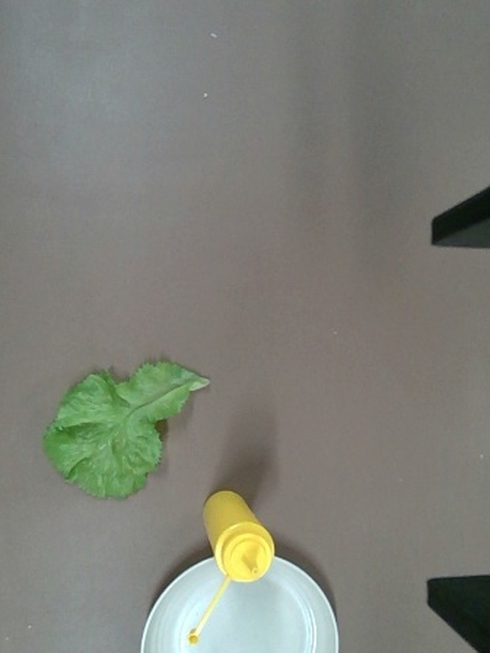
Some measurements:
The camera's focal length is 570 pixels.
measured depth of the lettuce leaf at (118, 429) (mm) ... 549
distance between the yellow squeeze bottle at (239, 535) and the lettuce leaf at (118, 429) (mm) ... 185
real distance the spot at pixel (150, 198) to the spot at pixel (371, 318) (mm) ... 263
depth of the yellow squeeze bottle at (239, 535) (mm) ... 422
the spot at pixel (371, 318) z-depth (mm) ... 611
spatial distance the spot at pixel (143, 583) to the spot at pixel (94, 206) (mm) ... 386
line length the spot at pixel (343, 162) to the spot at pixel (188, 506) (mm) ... 400
